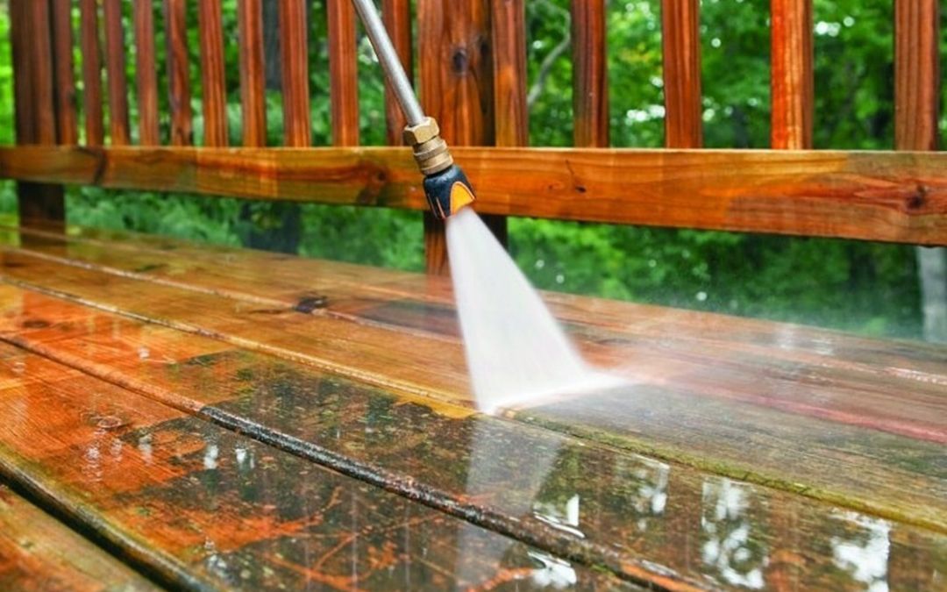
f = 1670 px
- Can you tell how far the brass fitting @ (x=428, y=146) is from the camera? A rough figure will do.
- 1.2 m.
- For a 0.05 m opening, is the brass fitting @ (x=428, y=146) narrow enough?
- Yep.
